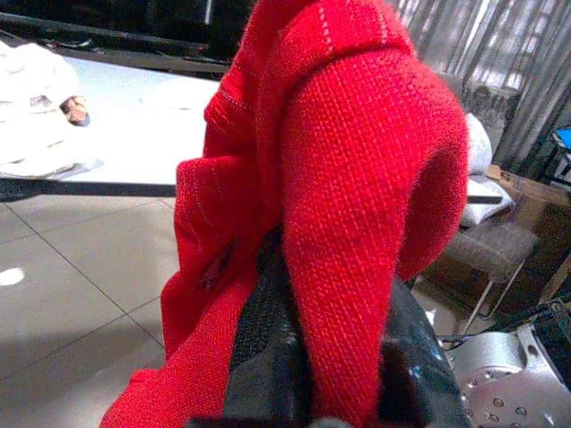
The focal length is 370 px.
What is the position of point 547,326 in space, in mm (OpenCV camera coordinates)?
(161, 66, 220)

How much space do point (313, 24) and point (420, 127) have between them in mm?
24

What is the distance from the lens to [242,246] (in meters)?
0.116

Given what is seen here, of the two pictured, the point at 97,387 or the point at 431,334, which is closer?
the point at 431,334

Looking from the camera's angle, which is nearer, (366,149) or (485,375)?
(366,149)

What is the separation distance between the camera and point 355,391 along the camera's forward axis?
2.12 inches

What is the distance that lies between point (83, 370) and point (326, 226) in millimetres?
1031

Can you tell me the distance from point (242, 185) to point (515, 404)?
0.748ft

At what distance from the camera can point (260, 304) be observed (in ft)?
0.212

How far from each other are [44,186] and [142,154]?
12.4 cm

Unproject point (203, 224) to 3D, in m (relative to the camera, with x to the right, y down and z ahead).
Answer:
(-0.027, 0.002, 0.115)

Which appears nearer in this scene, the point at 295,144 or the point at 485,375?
the point at 295,144

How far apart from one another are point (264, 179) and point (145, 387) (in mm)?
76

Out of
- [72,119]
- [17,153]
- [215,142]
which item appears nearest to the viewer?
[215,142]

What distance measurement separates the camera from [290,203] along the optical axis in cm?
6.1

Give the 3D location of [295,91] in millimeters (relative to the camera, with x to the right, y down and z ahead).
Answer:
(1, -21, 59)

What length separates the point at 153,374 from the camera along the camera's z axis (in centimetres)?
11.3

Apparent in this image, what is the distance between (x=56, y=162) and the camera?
34.0cm

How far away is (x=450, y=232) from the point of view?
0.083 metres

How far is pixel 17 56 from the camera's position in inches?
17.59

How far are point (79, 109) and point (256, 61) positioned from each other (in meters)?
0.472

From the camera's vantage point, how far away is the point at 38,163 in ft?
1.098

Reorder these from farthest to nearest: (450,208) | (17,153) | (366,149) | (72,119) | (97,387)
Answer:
1. (97,387)
2. (72,119)
3. (17,153)
4. (450,208)
5. (366,149)
